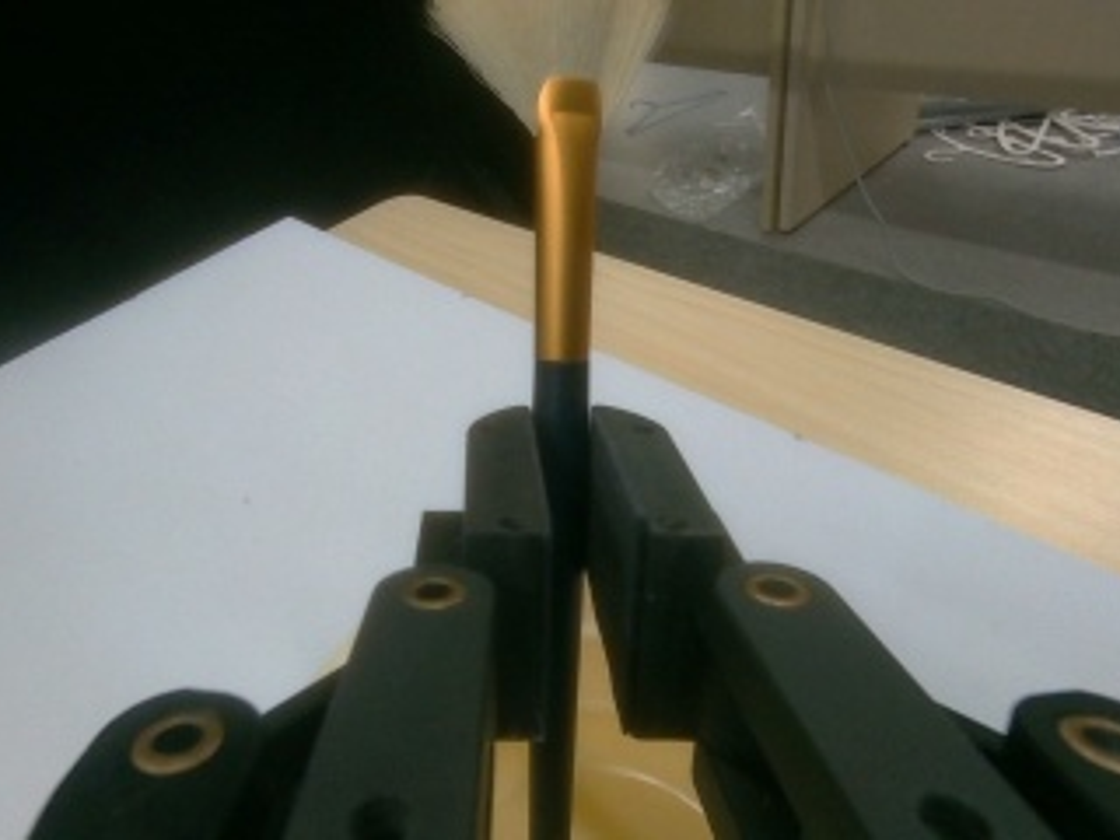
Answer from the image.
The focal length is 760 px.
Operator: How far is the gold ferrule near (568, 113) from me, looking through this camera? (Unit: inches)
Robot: It's about 3.3 inches away.
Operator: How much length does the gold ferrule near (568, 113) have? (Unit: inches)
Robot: I'd guess 1.2 inches.
